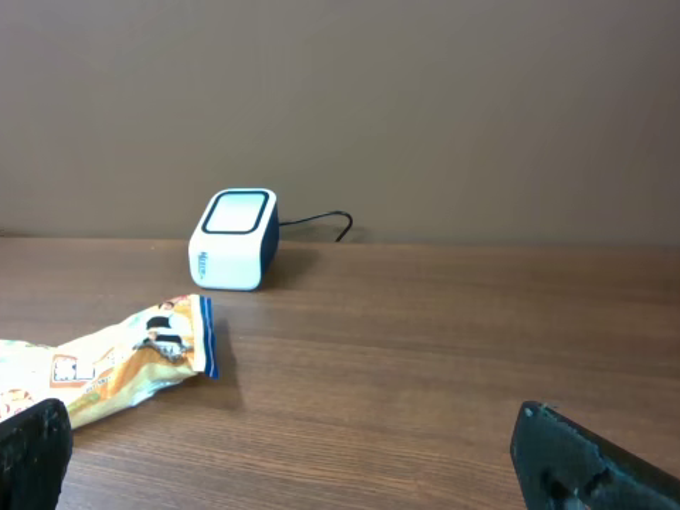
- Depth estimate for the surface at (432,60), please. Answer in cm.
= 53.7
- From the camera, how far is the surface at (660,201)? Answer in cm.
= 57.0
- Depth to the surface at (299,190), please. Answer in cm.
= 63.0
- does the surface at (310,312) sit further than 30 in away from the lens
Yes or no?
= No
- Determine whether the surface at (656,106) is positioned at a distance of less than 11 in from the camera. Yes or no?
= No
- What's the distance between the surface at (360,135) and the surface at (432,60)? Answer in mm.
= 118
